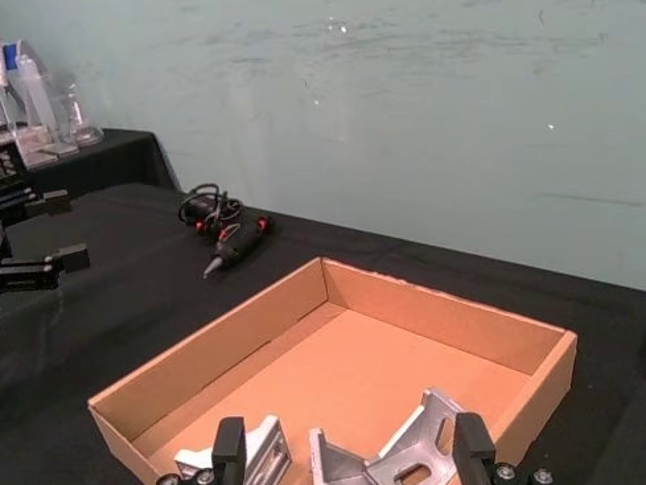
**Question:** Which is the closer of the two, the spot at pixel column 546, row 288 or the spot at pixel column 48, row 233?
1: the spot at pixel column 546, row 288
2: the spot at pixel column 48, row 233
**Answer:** 1

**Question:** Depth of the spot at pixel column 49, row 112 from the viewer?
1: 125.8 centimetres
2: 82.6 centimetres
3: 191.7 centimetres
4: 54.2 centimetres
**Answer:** 1

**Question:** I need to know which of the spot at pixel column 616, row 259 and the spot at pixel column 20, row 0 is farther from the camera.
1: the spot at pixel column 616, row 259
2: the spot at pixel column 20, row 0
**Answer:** 2

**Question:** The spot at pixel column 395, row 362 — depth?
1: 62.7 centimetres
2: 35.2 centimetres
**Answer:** 2

